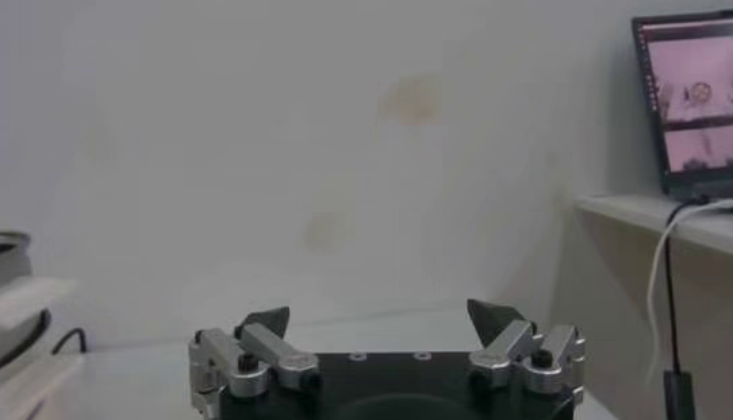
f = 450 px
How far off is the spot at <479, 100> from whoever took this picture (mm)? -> Roughly 674mm from the viewpoint.
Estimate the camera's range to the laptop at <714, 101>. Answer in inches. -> The camera is 27.1in from the laptop at <714, 101>.
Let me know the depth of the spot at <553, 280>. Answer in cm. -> That's 73.9cm.
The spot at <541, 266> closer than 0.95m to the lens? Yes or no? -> Yes.
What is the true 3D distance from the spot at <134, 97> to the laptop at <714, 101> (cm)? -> About 85.2cm apart.
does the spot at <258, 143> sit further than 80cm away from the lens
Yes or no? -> No.
